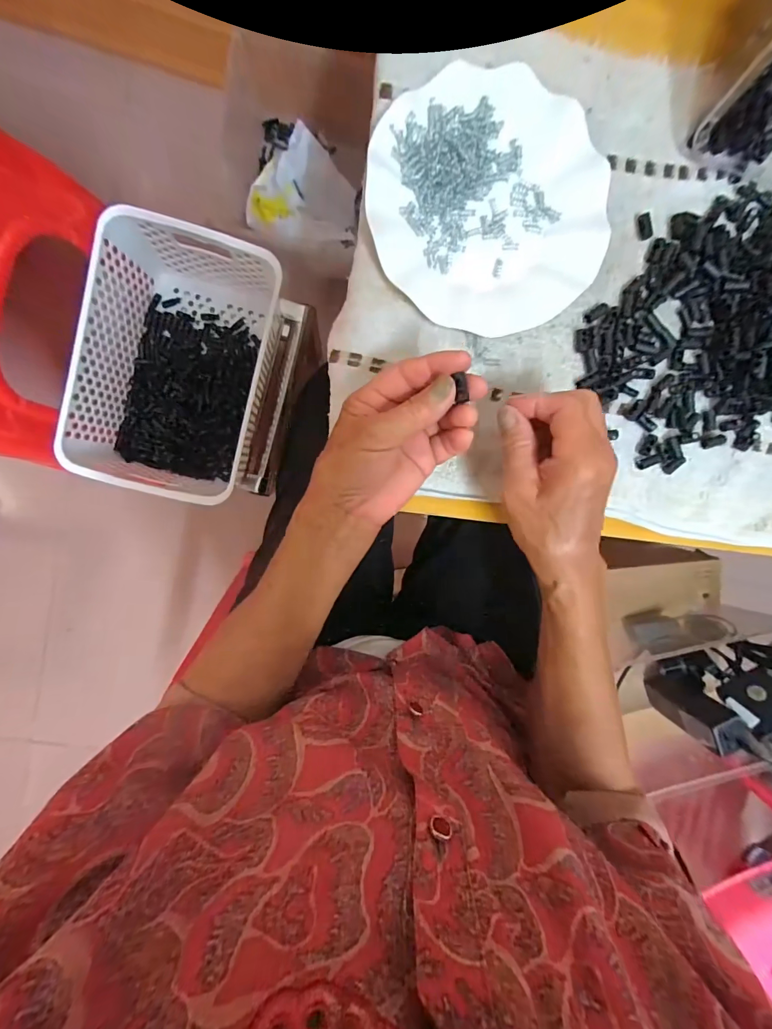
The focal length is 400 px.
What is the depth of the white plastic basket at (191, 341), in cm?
53.5
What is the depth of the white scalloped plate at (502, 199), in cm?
31.2
